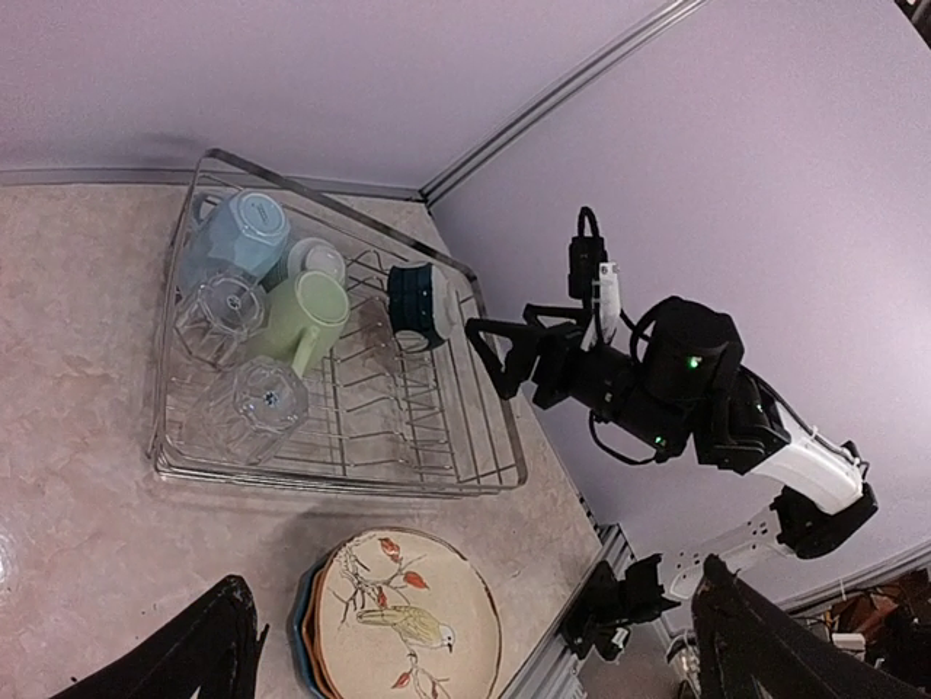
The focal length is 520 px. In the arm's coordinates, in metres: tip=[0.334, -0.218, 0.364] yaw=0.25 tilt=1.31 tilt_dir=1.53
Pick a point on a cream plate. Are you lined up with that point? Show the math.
Cream plate: pixel (409, 626)
Where the gripper would land if lowered straight down: (127, 646)
Error right in the image ≈ 0.229 m
Error up in the image ≈ 0.067 m
Image right, in the arm's axes = (cos(yaw), sin(yaw)) = (cos(0.25), sin(0.25)) = (0.969, 0.247)
Image up, in the arm's axes = (-sin(yaw), cos(yaw)) = (-0.247, 0.969)
Move = error right × image right + error up × image up = 0.229 × (0.969, 0.247) + 0.067 × (-0.247, 0.969) = (0.205, 0.121) m
New position = tip + move = (0.334, -0.218) + (0.205, 0.121) = (0.539, -0.097) m
Distance to move = √(0.205² + 0.121²) = 0.238 m
Lined up (within 0.02 m)? 0.238 ≥ 0.02, so no
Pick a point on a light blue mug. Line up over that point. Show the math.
Light blue mug: pixel (240, 236)
Where the gripper would land if lowered straight down: (127, 646)
Error right in the image ≈ -0.041 m, after correcting for the viewing angle (in raw pixels, the point is right of the landing spot)
Error up in the image ≈ 0.305 m
Image right, in the arm's axes = (cos(yaw), sin(yaw)) = (cos(0.25), sin(0.25)) = (0.969, 0.247)
Image up, in the arm's axes = (-sin(yaw), cos(yaw)) = (-0.247, 0.969)
Move = error right × image right + error up × image up = -0.041 × (0.969, 0.247) + 0.305 × (-0.247, 0.969) = (-0.115, 0.285) m
New position = tip + move = (0.334, -0.218) + (-0.115, 0.285) = (0.219, 0.067) m
Distance to move = √((-0.115)² + 0.285²) = 0.307 m
Already lined up (within 0.02 m)? 0.307 ≥ 0.02, so no
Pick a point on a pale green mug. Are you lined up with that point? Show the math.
Pale green mug: pixel (309, 306)
Where the gripper would land if lowered straight down: (127, 646)
Error right in the image ≈ 0.039 m
Error up in the image ≈ 0.282 m
Image right, in the arm's axes = (cos(yaw), sin(yaw)) = (cos(0.25), sin(0.25)) = (0.969, 0.247)
Image up, in the arm's axes = (-sin(yaw), cos(yaw)) = (-0.247, 0.969)
Move = error right × image right + error up × image up = 0.039 × (0.969, 0.247) + 0.282 × (-0.247, 0.969) = (-0.032, 0.283) m
New position = tip + move = (0.334, -0.218) + (-0.032, 0.283) = (0.302, 0.065) m
Distance to move = √((-0.032)² + 0.283²) = 0.285 m
Lined up (within 0.02 m)? 0.285 ≥ 0.02, so no
